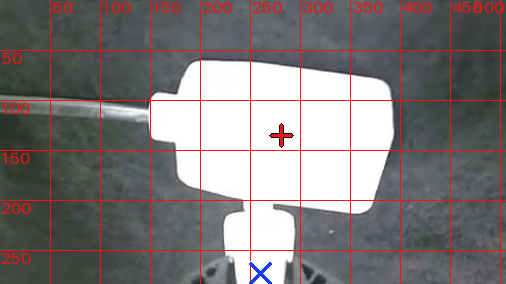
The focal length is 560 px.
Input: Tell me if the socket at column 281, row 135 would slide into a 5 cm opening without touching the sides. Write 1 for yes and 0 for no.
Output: 1
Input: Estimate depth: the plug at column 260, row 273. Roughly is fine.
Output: Around 13 cm.
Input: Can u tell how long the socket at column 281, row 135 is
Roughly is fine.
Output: Around 6 cm, longest side.
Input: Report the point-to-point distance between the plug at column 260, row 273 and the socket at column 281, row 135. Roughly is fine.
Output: 3 cm
